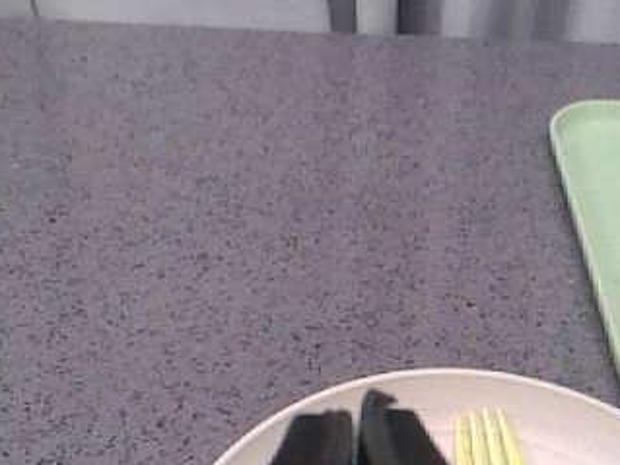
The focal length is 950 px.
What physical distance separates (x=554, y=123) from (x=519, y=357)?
172mm

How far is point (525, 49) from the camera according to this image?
620 mm

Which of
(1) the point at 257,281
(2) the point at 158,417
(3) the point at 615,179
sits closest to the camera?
(2) the point at 158,417

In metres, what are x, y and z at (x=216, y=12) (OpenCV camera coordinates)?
(-0.061, -0.145, 0.636)

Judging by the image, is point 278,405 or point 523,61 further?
point 523,61

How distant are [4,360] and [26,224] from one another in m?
0.092

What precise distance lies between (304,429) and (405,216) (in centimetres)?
36.3

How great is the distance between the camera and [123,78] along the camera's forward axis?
1.904ft

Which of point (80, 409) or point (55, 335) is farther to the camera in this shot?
point (55, 335)

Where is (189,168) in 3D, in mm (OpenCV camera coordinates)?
(-63, -34, 505)

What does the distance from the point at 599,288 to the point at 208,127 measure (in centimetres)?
23.8

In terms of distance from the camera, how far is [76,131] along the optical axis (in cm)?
53.2

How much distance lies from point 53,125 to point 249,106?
0.359 feet

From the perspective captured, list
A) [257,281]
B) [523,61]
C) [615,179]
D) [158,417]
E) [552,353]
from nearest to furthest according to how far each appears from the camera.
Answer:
[158,417], [552,353], [257,281], [615,179], [523,61]

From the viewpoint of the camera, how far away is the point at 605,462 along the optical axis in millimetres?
337

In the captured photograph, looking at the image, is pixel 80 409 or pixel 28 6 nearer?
pixel 80 409

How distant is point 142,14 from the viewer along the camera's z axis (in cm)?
64.0

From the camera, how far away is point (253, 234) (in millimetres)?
460

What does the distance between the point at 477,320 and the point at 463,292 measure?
18 mm

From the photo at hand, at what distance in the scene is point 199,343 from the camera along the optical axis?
0.400 meters

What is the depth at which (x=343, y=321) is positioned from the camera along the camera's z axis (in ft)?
1.348

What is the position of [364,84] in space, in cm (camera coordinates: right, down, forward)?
(3.3, -9.0, 58.1)

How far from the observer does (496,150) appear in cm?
52.2
